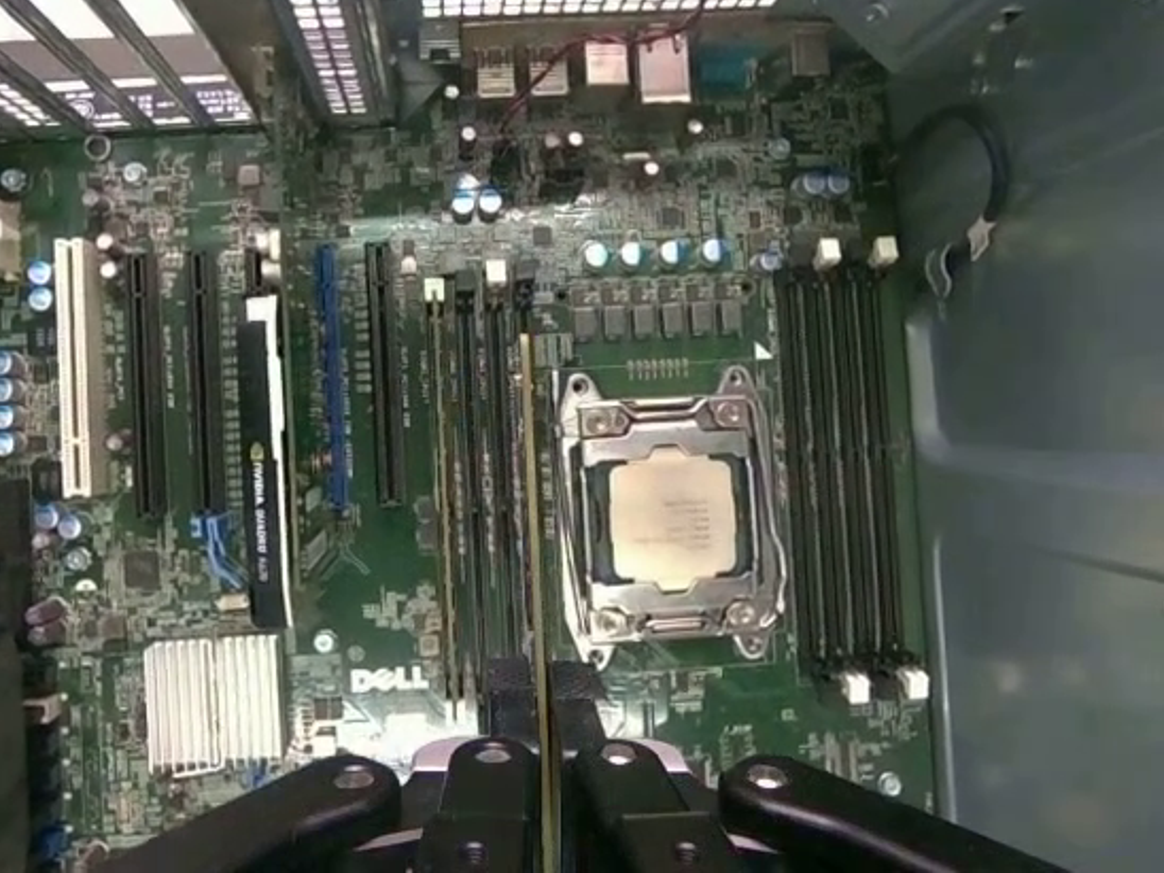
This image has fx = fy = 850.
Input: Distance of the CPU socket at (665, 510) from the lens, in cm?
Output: Around 28.9 centimetres.
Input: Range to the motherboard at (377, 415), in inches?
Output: The motherboard at (377, 415) sits about 11.5 inches away.
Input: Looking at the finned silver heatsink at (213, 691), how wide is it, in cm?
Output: I'd say 4.4 centimetres.
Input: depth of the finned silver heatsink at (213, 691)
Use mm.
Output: Estimated at 279 millimetres.
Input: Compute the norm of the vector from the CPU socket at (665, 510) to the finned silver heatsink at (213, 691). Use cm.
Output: It's about 16.4 centimetres.
